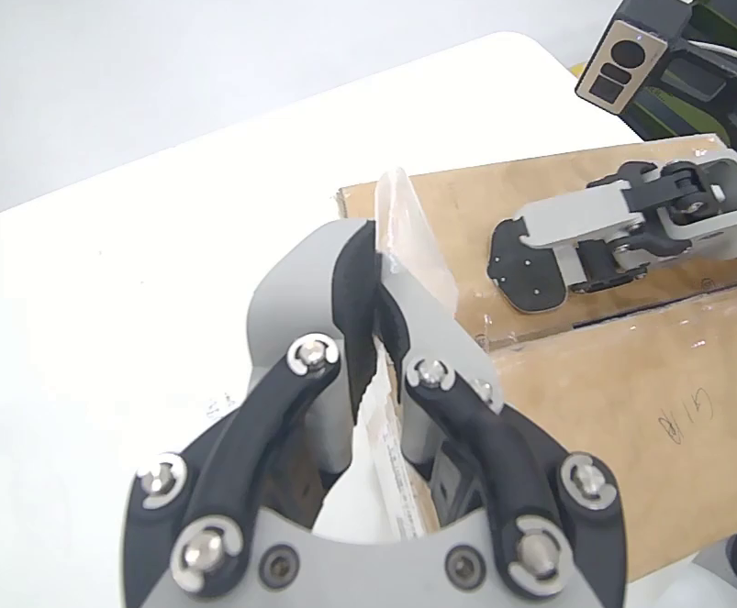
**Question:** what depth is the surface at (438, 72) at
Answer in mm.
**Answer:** about 548 mm

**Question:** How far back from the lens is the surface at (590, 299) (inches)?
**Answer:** about 10.0 in

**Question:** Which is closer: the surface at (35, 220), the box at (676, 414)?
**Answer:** the box at (676, 414)

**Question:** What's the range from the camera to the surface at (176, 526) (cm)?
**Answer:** about 7.0 cm

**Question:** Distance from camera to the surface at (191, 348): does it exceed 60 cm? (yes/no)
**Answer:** no

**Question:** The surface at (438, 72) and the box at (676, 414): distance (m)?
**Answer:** about 0.489 m

